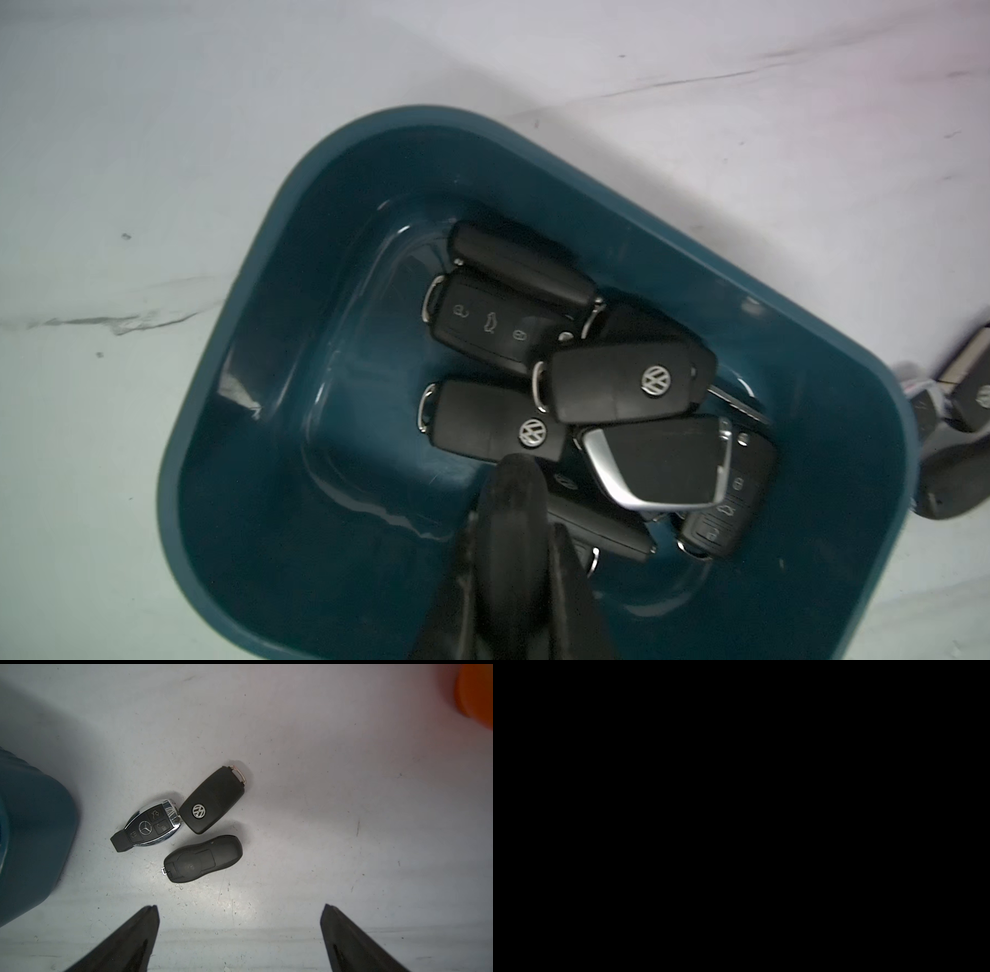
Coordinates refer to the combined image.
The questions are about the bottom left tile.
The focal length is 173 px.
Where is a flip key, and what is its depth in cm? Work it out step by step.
Pixel: (213, 802)
Edge pixels: (186, 824), (236, 776)
Size in the image = √((236 - 186)² + (824 - 776)²) = 69 px
Physical size ≈ 7.2 cm
Depth = focal length × physical size / size in the image = 173 × 7.2 / 69 = 18.1 cm
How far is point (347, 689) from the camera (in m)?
0.23
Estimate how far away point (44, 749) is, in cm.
18.6
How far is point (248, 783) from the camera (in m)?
0.21
